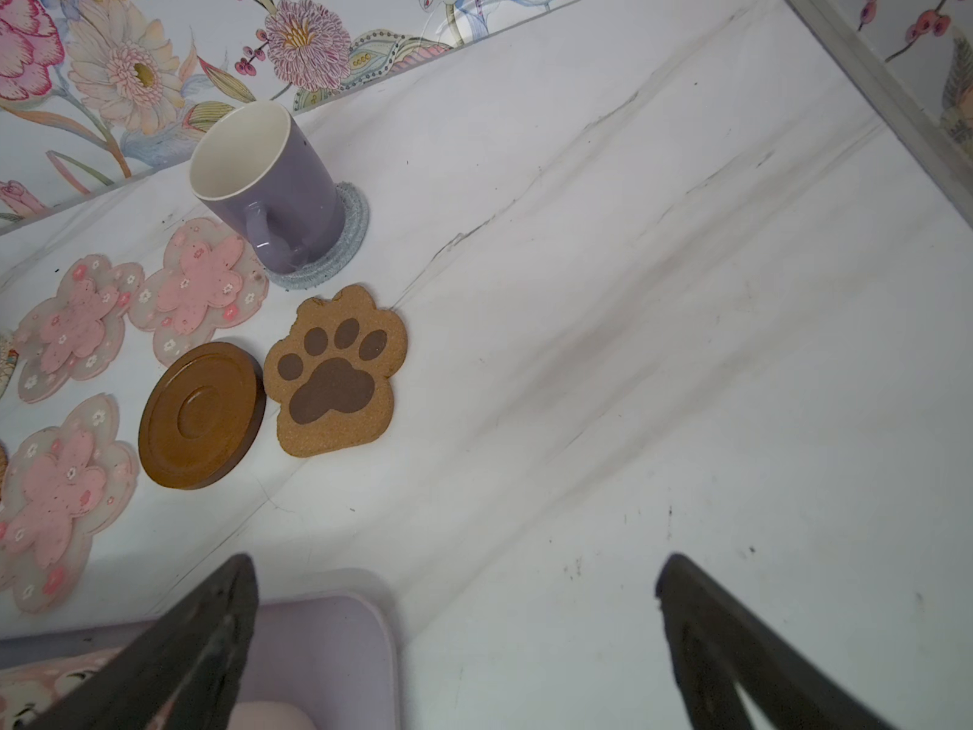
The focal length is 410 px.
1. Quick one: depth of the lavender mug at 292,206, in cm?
Approximately 29.4cm.
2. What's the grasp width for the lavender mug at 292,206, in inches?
Approximately 3.2in.
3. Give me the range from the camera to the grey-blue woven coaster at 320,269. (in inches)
Approximately 13.6in.
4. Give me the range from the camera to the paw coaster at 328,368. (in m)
Approximately 0.305m.
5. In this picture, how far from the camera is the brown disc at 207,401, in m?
Approximately 0.324m.
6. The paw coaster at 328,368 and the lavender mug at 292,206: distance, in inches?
Approximately 4.4in.
